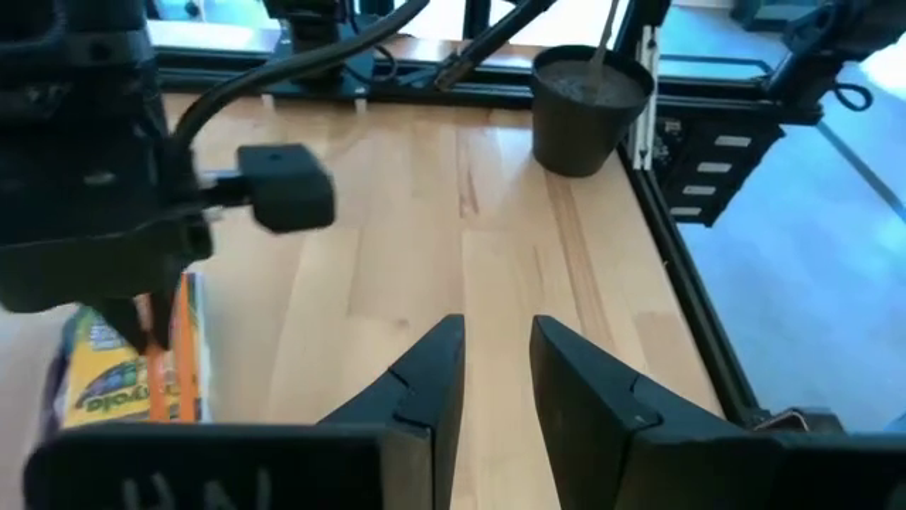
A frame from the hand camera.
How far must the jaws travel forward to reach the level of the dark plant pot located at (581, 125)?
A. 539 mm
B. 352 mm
B
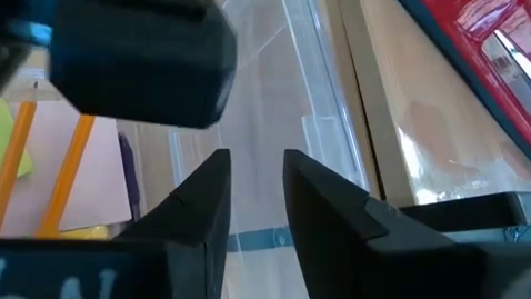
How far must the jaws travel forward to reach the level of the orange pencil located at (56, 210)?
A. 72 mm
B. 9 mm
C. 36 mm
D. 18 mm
A
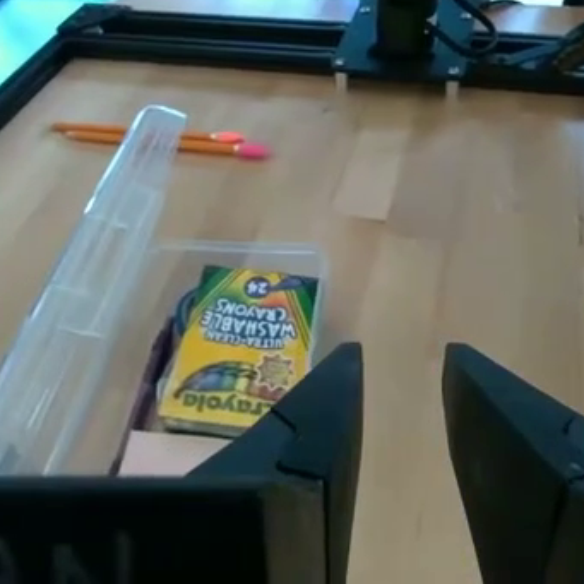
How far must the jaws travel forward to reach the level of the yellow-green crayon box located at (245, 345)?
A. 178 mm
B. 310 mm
A
